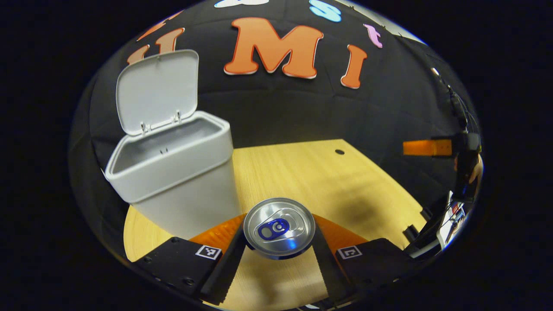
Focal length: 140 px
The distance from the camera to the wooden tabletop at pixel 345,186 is 49.6 cm.
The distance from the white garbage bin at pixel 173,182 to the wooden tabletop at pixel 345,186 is 55.3 cm.
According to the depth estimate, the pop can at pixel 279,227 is 10.7 cm from the camera.
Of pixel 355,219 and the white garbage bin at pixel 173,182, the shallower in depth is the white garbage bin at pixel 173,182.
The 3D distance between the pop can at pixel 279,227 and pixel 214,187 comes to 15.4 cm.
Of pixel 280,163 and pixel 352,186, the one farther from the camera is pixel 280,163.
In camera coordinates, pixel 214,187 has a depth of 21.5 cm.
